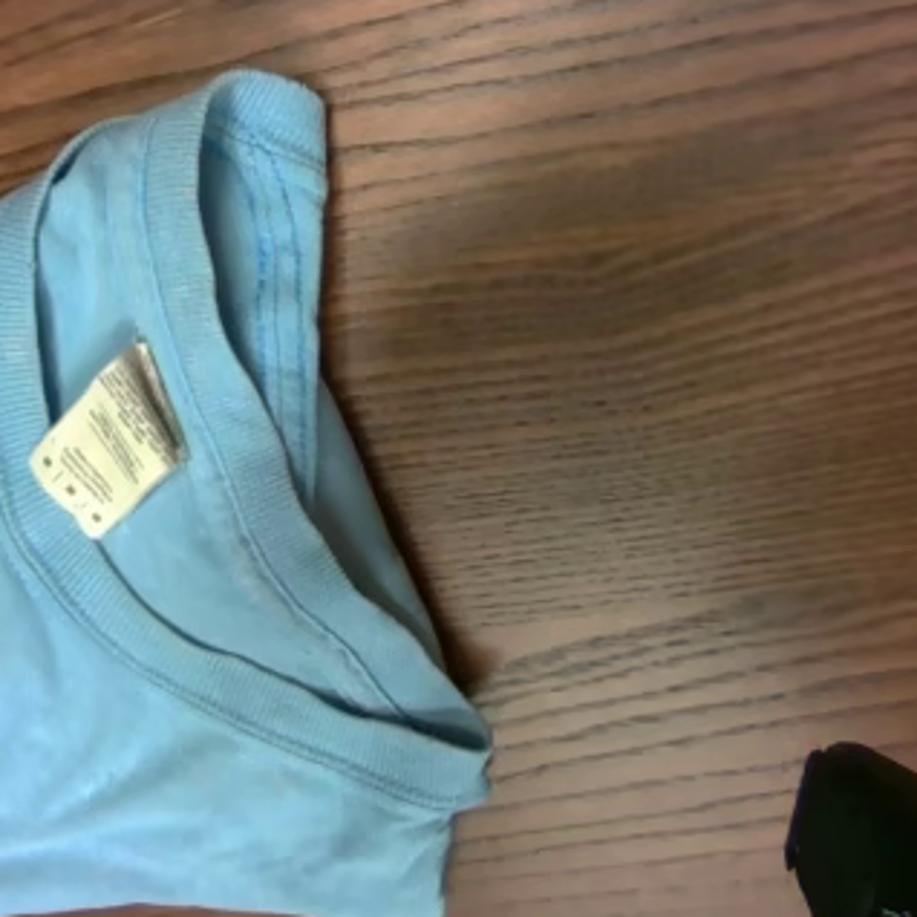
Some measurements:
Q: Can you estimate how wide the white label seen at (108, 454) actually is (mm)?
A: 26 mm
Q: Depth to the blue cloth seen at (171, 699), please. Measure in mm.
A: 244 mm
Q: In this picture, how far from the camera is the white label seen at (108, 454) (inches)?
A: 8.6 in
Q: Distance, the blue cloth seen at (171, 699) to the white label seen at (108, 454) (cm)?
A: 7.0 cm
